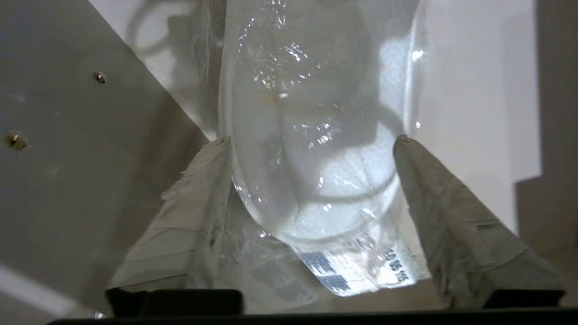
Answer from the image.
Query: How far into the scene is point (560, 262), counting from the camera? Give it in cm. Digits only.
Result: 32.3
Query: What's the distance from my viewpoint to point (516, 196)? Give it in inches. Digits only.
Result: 11.1
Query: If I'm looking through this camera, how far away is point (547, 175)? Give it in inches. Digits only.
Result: 10.4
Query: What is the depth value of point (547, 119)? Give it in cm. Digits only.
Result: 22.9
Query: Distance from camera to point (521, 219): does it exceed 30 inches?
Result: No
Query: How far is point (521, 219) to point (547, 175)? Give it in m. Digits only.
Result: 0.058
